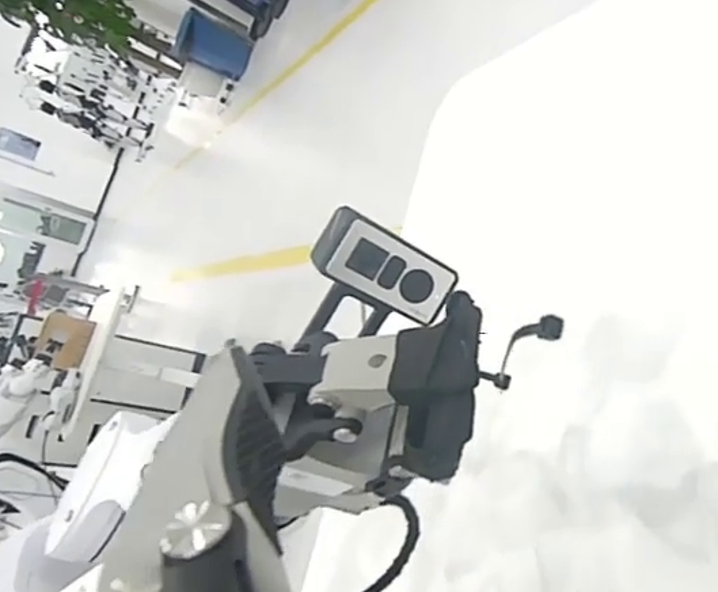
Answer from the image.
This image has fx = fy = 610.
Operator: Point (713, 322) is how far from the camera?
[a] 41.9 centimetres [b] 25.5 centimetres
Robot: [b]
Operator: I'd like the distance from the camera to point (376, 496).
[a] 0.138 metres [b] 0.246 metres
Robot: [b]
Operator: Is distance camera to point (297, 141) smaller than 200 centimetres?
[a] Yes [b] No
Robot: [b]
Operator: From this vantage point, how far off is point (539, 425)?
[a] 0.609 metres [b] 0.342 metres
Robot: [b]
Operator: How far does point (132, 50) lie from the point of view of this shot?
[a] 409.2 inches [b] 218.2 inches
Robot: [b]
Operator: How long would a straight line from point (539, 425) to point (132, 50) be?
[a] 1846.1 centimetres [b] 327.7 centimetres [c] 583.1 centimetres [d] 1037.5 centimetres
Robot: [c]
